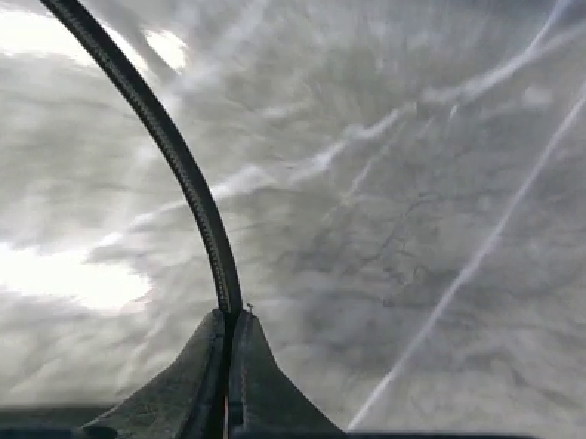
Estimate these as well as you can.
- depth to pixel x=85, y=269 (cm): 18.3
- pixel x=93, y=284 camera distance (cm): 18.4
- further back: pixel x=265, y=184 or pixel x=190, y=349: pixel x=265, y=184
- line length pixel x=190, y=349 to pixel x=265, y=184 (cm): 7.7
